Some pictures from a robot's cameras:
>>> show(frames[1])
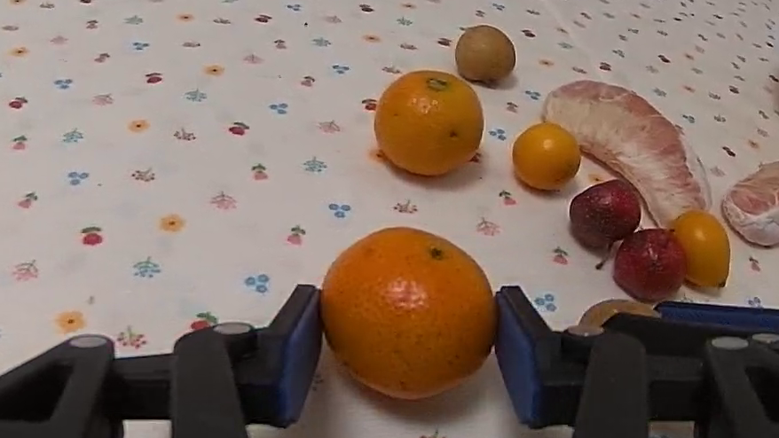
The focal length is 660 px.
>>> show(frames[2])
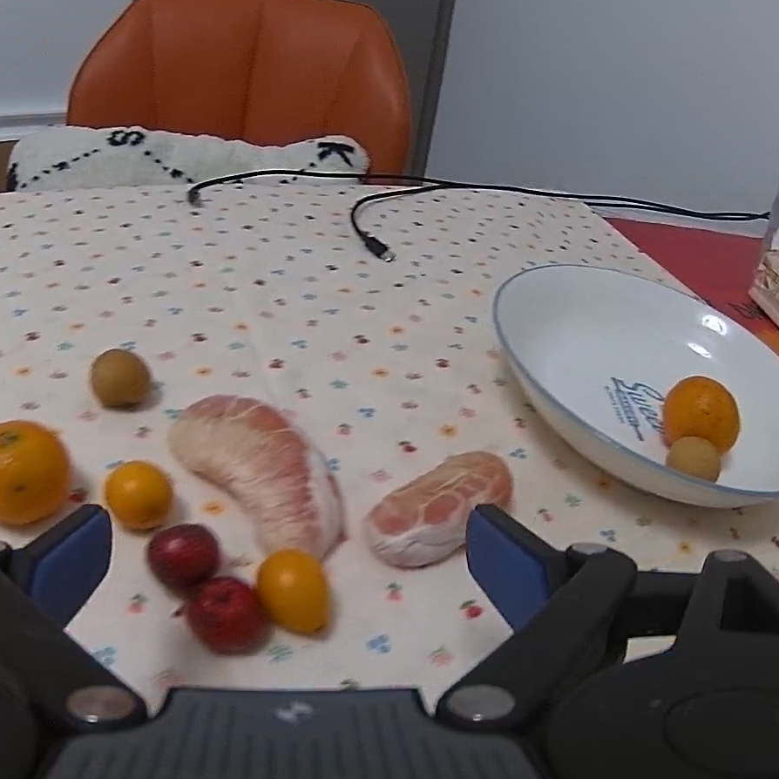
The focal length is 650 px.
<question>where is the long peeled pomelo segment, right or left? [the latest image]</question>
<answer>left</answer>
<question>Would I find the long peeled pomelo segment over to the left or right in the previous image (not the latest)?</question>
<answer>right</answer>
